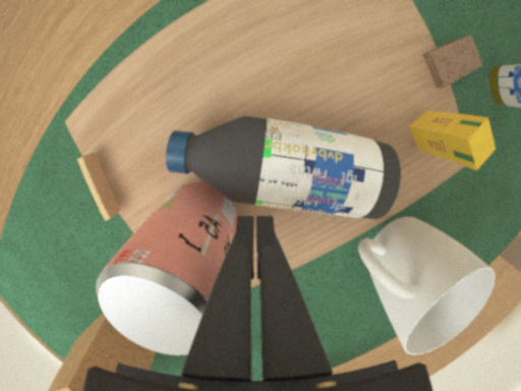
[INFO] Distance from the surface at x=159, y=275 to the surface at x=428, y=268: 17.3 cm
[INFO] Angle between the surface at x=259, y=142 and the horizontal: 34°
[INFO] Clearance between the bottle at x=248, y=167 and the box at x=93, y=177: 8.4 cm
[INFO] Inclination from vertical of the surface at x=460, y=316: 1°
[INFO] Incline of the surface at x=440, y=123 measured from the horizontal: 90°
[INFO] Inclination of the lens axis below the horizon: 70°
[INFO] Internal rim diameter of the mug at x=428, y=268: 9.4 cm
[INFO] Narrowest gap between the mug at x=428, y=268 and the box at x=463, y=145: 6.2 cm
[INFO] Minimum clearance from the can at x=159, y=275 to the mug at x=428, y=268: 9.6 cm
